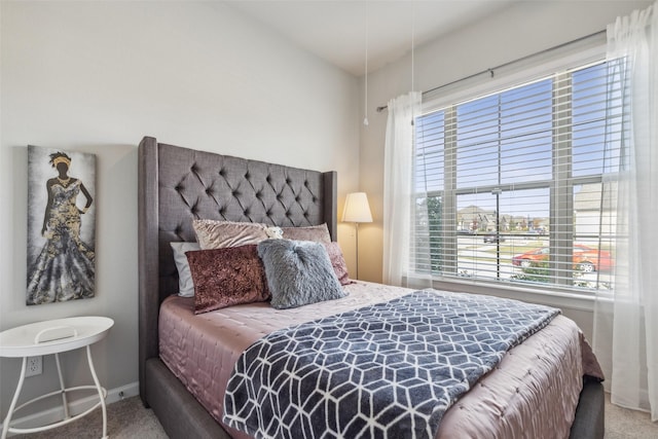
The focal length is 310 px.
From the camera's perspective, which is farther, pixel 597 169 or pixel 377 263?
pixel 377 263

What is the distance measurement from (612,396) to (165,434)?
8.45ft

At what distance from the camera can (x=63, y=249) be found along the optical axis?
5.51 feet

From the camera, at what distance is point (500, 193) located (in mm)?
2529

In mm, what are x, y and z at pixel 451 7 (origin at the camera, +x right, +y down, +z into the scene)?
(954, -1644, 2432)

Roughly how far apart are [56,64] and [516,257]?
3246 mm

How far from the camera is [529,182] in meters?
2.38

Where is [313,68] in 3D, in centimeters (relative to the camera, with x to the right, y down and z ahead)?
(-16, -148, 307)

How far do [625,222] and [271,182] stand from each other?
237 cm

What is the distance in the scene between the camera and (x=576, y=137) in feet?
7.12

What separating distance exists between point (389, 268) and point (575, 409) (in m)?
1.81

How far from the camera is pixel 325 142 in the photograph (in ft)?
10.4

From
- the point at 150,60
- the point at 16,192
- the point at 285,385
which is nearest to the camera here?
the point at 285,385

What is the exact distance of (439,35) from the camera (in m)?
2.79

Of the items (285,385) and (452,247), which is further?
(452,247)

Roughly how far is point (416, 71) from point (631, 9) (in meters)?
1.48

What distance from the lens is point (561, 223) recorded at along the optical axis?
223cm

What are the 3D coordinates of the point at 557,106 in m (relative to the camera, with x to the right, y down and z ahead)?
(1.65, -0.81, 2.25)

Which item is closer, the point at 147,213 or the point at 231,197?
the point at 147,213

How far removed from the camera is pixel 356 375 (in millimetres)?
849

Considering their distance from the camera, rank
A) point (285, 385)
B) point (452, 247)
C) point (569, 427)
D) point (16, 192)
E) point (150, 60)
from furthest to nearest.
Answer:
point (452, 247), point (150, 60), point (16, 192), point (569, 427), point (285, 385)

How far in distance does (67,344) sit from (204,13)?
2.26m

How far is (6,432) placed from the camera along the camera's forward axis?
1.37 m
